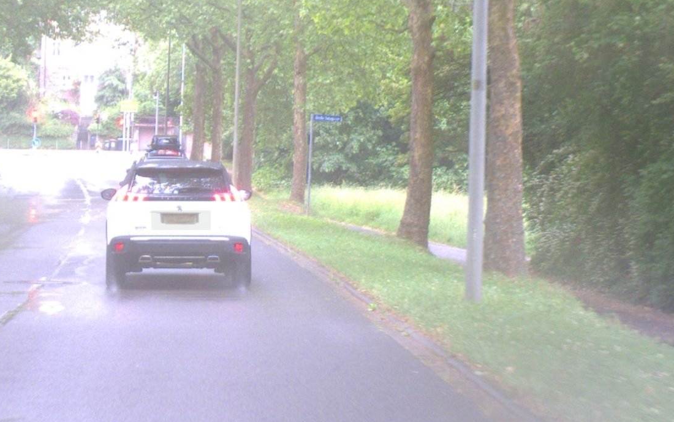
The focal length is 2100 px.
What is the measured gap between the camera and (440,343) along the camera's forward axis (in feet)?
57.4

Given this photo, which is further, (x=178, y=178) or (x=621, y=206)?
(x=621, y=206)

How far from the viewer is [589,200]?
4568 cm

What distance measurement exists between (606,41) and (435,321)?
73.0 feet

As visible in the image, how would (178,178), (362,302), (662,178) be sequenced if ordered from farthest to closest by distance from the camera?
(662,178), (178,178), (362,302)

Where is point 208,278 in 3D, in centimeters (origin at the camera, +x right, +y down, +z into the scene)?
(-151, 78, 2452)

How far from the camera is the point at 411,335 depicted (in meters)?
18.0

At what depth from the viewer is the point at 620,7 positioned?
40.3m

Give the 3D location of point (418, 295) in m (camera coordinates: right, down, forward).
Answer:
(0.82, 0.84, 21.05)

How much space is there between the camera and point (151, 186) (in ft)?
80.0

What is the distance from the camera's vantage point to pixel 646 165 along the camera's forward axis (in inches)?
1633

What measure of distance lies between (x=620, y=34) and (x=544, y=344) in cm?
2439

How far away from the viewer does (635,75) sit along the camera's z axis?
39837 millimetres

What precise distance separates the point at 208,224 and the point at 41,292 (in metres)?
2.08

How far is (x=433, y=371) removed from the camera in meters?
15.1

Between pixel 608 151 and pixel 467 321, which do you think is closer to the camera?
pixel 467 321

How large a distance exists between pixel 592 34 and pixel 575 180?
6.16 metres

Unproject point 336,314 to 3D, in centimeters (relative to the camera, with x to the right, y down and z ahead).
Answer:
(-1, 99, 2038)

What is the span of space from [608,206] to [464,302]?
26.5 metres

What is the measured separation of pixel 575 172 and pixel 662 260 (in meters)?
5.57

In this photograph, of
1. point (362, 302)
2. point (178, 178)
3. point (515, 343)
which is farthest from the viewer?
point (178, 178)

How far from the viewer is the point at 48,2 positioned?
232 ft

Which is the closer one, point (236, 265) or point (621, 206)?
point (236, 265)
